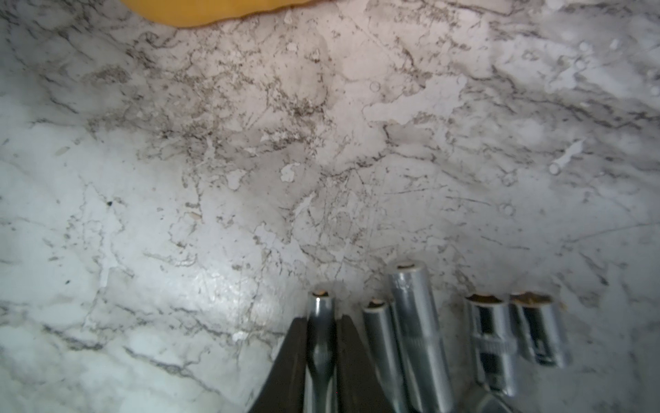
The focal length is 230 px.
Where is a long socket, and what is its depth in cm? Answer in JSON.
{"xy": [416, 313], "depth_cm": 8.5}
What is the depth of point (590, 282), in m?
0.096
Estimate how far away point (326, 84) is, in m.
0.109
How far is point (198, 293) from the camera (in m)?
0.104
